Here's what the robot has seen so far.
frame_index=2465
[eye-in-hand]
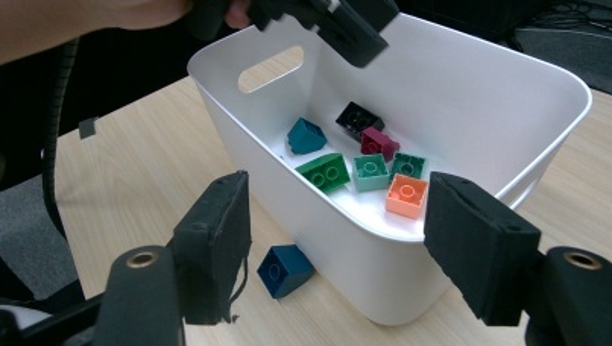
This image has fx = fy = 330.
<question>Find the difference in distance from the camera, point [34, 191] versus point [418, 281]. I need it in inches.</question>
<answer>44.5 inches</answer>
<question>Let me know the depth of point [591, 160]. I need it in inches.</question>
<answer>13.5 inches</answer>
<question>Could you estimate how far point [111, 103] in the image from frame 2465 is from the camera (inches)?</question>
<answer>37.8 inches</answer>
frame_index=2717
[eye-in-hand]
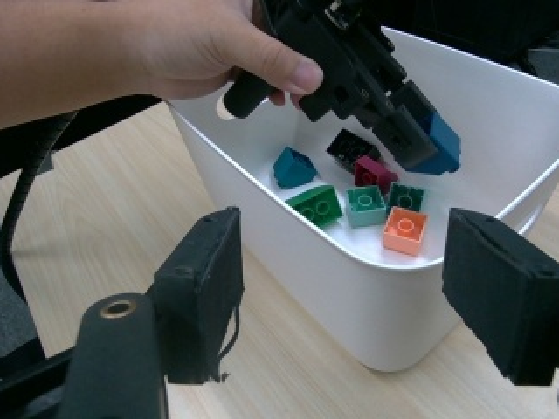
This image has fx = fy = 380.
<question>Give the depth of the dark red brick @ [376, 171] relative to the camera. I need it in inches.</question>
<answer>13.8 inches</answer>
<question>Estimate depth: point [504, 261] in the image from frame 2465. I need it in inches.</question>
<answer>2.7 inches</answer>
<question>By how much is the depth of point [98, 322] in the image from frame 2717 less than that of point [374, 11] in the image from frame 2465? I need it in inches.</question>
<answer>6.7 inches</answer>
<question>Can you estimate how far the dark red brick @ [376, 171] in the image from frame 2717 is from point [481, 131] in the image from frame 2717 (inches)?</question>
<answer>3.9 inches</answer>
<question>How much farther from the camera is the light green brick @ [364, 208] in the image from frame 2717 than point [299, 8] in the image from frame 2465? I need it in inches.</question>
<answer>6.1 inches</answer>
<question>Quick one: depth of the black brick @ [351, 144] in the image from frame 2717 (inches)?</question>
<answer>15.4 inches</answer>
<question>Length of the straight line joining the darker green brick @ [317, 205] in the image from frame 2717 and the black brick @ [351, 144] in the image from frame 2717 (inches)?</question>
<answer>3.7 inches</answer>
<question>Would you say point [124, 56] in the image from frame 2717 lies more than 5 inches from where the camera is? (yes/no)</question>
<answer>Yes</answer>
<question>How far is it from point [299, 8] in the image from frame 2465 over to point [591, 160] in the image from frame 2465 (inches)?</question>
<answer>13.9 inches</answer>
